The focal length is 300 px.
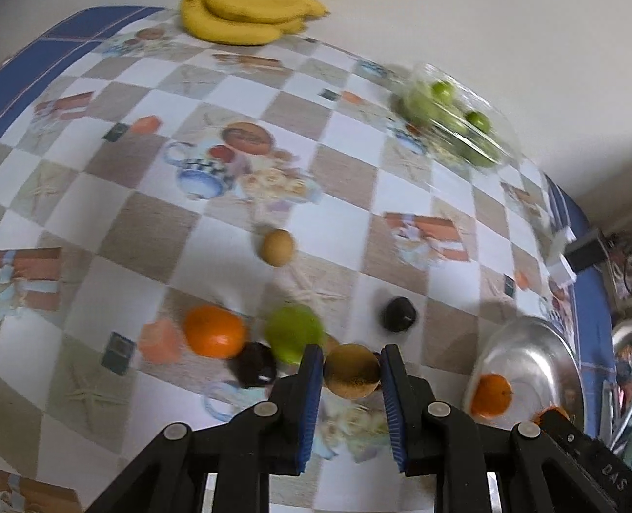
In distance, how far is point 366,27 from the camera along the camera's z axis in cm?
37.4

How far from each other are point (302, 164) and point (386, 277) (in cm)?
13.0

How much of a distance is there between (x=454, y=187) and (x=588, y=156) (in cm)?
42.0

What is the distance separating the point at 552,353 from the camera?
254 millimetres

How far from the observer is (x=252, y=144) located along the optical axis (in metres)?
0.266

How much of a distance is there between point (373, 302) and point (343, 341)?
0.136 feet

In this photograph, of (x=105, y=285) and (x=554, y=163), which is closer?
(x=105, y=285)

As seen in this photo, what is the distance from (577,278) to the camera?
37.0cm

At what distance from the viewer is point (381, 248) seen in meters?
0.259

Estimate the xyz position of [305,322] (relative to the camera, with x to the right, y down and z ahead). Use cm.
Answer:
(-0.6, 3.7, 16.8)

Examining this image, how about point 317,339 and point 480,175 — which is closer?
point 317,339

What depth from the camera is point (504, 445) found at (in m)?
0.055

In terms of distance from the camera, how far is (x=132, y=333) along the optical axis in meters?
0.170

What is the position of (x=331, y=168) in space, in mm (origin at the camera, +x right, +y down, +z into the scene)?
(14, -85, 281)

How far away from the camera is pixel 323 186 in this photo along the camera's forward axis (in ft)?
0.883

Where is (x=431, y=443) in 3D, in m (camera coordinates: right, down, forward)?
(0.028, 0.048, 0.062)

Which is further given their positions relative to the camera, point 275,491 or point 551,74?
point 551,74

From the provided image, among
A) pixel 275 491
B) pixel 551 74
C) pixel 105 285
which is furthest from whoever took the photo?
pixel 551 74

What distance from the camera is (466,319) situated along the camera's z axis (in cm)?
25.7

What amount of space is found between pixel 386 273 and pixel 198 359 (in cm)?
16.4

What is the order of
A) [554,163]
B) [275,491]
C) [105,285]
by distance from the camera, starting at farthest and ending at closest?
[554,163] > [105,285] > [275,491]

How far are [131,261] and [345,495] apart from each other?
227 mm
